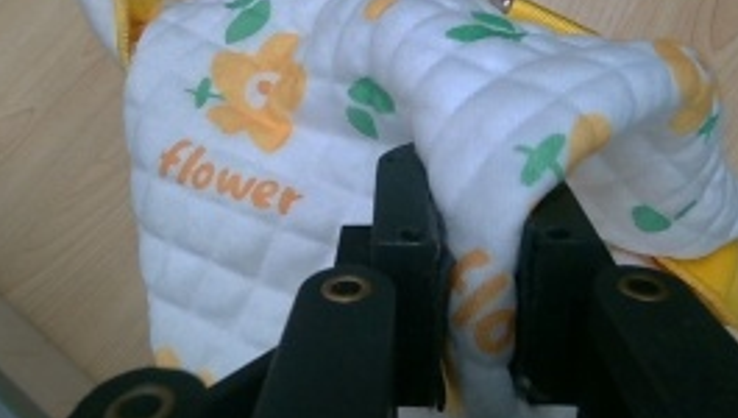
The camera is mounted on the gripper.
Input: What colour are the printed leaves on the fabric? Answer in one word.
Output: Green
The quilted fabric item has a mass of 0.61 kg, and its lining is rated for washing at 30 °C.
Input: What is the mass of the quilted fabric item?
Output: The quilted fabric item has a mass of 0.61 kg.
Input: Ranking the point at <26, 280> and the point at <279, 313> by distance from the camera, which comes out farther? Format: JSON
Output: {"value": "point at <26, 280>"}
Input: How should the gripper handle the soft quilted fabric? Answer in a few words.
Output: Pinch a fold and lift gently.
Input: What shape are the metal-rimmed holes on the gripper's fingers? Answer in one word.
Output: Round
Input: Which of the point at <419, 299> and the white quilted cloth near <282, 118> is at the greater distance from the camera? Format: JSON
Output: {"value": "white quilted cloth near <282, 118>"}
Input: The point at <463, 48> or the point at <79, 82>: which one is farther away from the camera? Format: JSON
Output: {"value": "point at <79, 82>"}
